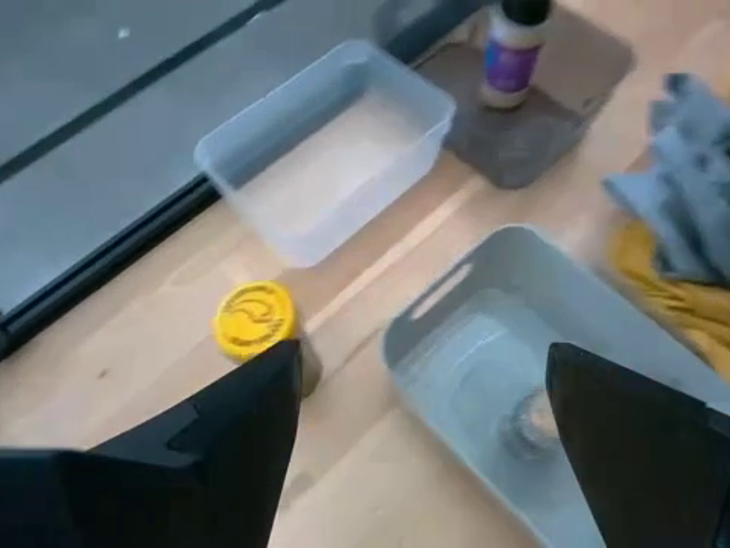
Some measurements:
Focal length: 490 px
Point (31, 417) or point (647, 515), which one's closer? Point (647, 515)
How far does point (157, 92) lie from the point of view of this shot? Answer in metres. 1.722 m
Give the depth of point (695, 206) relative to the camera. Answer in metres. 0.279 m
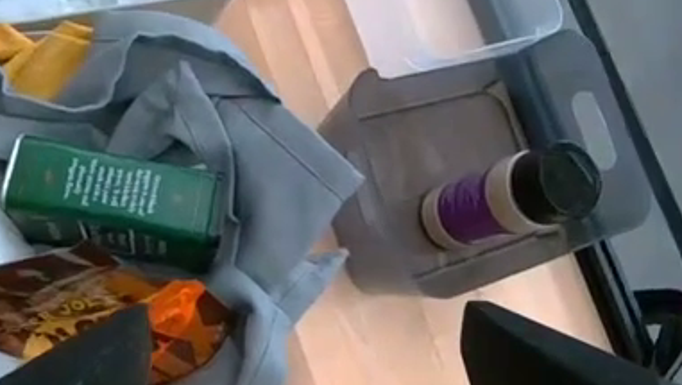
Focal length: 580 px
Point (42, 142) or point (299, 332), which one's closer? Point (42, 142)
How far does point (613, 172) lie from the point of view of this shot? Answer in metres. 0.439 m
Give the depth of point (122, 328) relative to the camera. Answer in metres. 0.085 m
